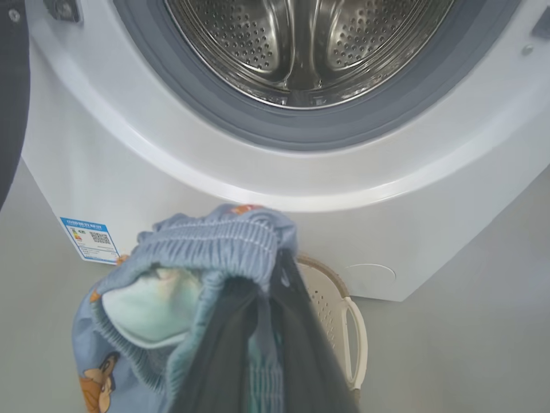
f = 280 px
[INFO] the spot at pixel (126, 127) camera depth: 0.288 m
[INFO] the spot at pixel (388, 252) depth estimate: 0.410 m
[INFO] closest to lens, the spot at pixel (517, 289) or the spot at pixel (114, 119): The spot at pixel (114, 119)
[INFO] the spot at pixel (367, 92) distance from lens: 0.286 m
[INFO] farthest of the spot at pixel (50, 53) and the spot at pixel (499, 286): The spot at pixel (499, 286)
[INFO] point-to-point distance the spot at pixel (388, 252)–the spot at pixel (517, 289): 0.422 m
